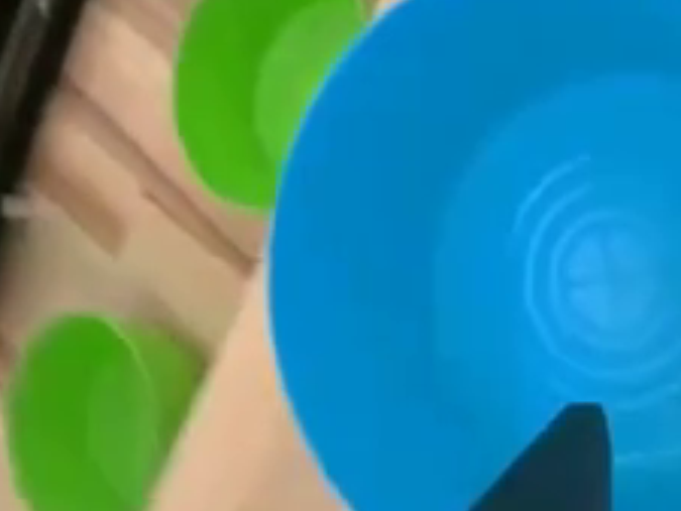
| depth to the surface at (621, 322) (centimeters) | 21 |
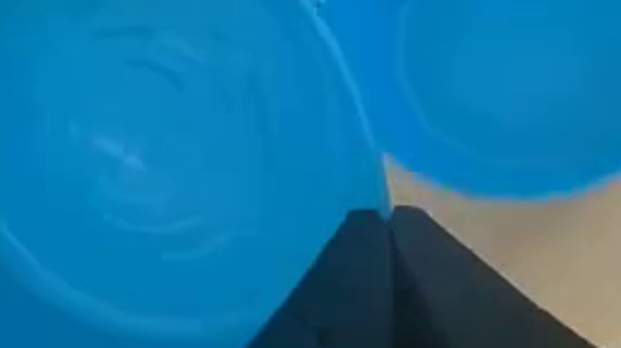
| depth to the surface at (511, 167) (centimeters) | 24 |
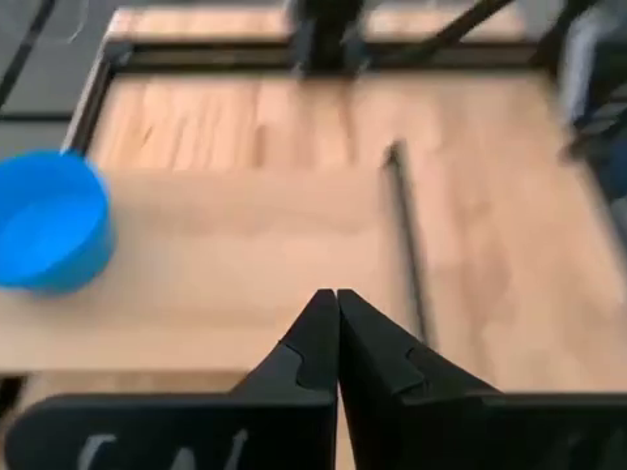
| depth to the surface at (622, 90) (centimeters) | 74 |
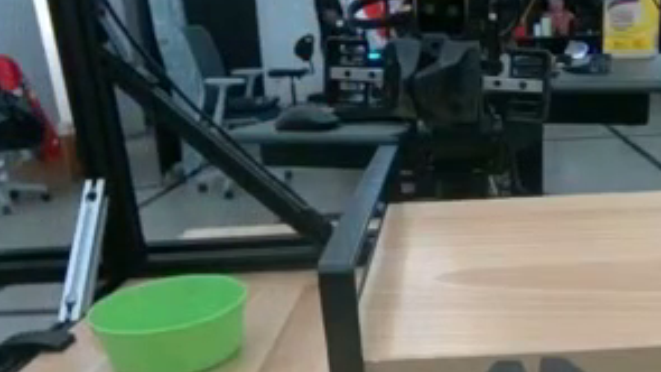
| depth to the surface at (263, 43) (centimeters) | 461 |
